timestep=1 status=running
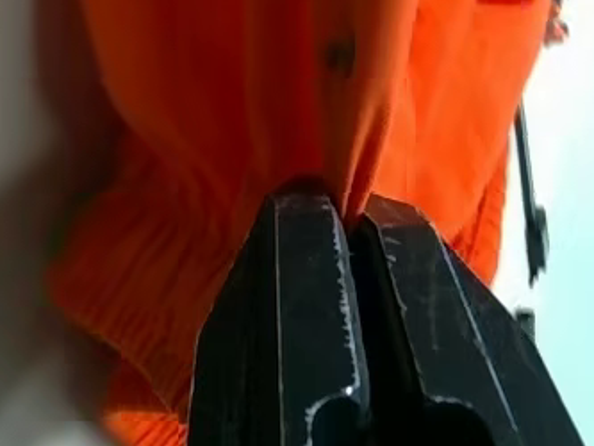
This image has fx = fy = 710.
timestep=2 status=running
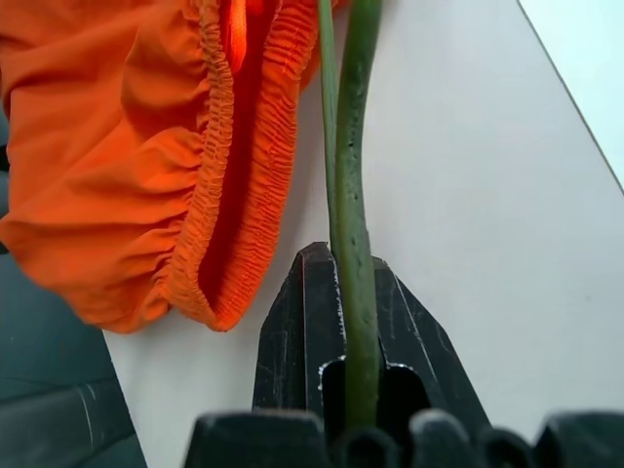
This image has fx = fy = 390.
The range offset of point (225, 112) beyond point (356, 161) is 6.9 centimeters.
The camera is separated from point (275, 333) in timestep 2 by 6.4 centimeters.
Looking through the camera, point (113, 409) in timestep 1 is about 12.1 centimeters away.
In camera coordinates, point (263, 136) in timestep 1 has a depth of 8.9 centimeters.
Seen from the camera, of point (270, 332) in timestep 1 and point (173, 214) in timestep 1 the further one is point (173, 214) in timestep 1.
